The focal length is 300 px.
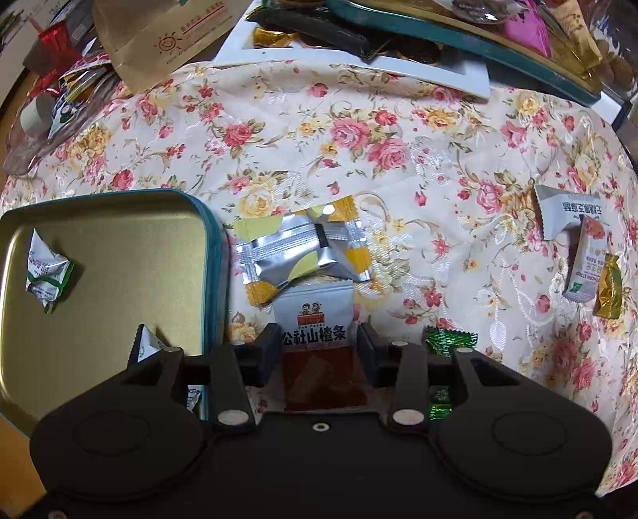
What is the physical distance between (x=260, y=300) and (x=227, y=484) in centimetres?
12.4

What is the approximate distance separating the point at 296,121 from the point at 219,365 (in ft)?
0.569

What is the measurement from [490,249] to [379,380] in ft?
0.404

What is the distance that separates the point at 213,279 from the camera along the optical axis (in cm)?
15.4

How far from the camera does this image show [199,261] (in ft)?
0.586

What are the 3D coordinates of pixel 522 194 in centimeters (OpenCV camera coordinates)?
(14.4, -4.7, 17.4)

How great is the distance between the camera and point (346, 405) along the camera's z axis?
6.00 inches

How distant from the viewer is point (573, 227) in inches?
6.21

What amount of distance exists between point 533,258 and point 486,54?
16.6 centimetres

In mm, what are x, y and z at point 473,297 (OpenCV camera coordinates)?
(93, 23, 166)

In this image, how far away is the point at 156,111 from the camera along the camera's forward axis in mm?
194

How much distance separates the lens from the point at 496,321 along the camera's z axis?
161 millimetres

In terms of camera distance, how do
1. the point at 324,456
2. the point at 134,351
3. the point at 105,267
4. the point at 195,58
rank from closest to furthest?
the point at 324,456 < the point at 134,351 < the point at 105,267 < the point at 195,58

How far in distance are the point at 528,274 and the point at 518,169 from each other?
79 millimetres

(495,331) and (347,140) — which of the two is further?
(347,140)

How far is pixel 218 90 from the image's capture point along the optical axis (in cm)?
18.8

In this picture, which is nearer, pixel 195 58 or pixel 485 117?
pixel 485 117

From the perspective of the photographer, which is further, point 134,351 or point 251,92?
point 251,92

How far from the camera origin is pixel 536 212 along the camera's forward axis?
0.568 ft

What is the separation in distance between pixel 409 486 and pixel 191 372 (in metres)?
0.076

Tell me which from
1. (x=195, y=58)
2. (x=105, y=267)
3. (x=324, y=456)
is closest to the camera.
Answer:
(x=324, y=456)

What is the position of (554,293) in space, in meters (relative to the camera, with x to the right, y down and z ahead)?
(0.163, 0.023, 0.161)

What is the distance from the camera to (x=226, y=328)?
172 mm
